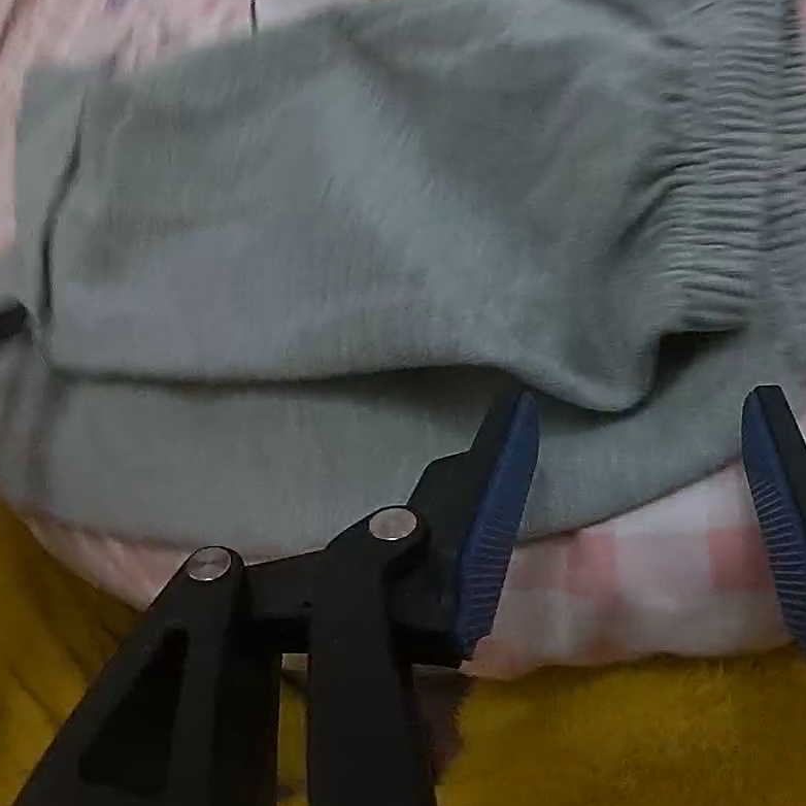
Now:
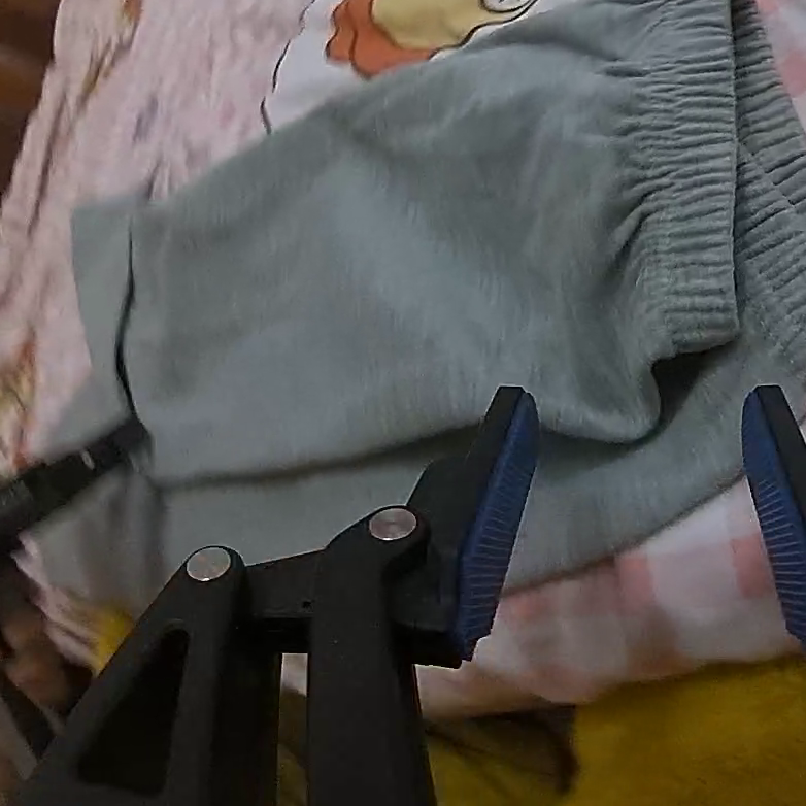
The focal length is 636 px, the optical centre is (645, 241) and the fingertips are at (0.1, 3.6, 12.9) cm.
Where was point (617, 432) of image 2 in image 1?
[601, 401]
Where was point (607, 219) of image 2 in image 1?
[634, 182]
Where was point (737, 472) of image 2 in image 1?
[725, 460]
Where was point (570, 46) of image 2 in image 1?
[614, 6]
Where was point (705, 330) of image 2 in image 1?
[720, 311]
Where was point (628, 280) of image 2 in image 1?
[641, 248]
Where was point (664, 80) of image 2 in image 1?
[712, 60]
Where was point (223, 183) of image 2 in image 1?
[201, 70]
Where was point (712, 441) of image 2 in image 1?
[701, 426]
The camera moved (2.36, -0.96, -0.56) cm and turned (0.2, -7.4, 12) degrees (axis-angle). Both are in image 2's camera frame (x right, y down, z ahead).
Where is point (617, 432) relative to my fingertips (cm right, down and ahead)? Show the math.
In image 1: (601, 401)
Lens distortion: small
Without the rotation = (601, 401) rotated by (-0.2, 7.4, -12) degrees = (717, 401)
Disparity in x = 717 - 617 = 100 px
Pixels from centre = 717 - 645 = 72 px
Depth = (focal length * move right - pixels from centre * move ahead) / disparity = (636 * 2.36 - 72 * (-0.56)) / 100 = (1500.96 - (-40.32)) / 100 = 1541.28 / 100 = 15.4 cm
Right of the camera: about -0.7 cm
Down from the camera: about 4.8 cm
Offset = (right, down, depth) - fingertips = (-0.7, 4.8, 15.4) - (0.1, 3.6, 12.9) = (-0.8, 1.2, 2.5) cm
Between the fingers? no
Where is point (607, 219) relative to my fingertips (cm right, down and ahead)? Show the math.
In image 1: (634, 182)
Lens distortion: small
Without the rotation = (634, 182) rotated by (-0.2, 7.4, -12) degrees = (704, 179)
Disparity in x = 704 - 607 = 97 px
Pixels from centre = 704 - 645 = 59 px
Depth = (focal length * move right - pixels from centre * move ahead) / disparity = (636 * 2.36 - 59 * (-0.56)) / 97 = (1500.96 - (-33.04)) / 97 = 1534 / 97 = 15.8 cm
Right of the camera = (x - centre x) * depth / focal length = (607 - 645) * 15.8 / 636 = -0.9 cm
Down from the camera = (y - centre y) * depth / focal length = (219 - 241) * 15.8 / 636 = -0.5 cm
Offset = (right, down, depth) - fingertips = (-0.9, -0.5, 15.8) - (0.1, 3.6, 12.9) = (-1.0, -4.1, 2.9) cm
Between the fingers? no
